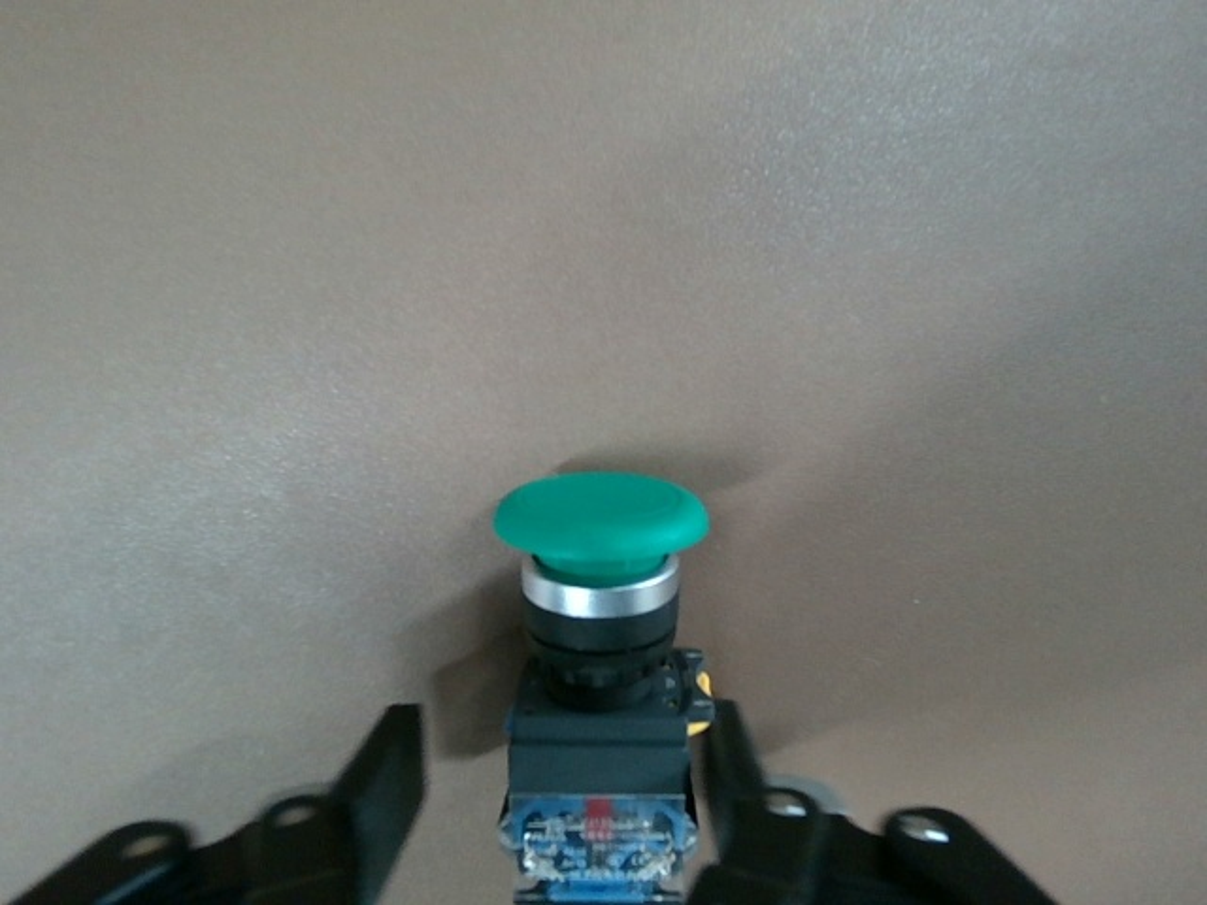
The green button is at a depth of 0.123 m.
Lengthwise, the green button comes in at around 0.037 m.
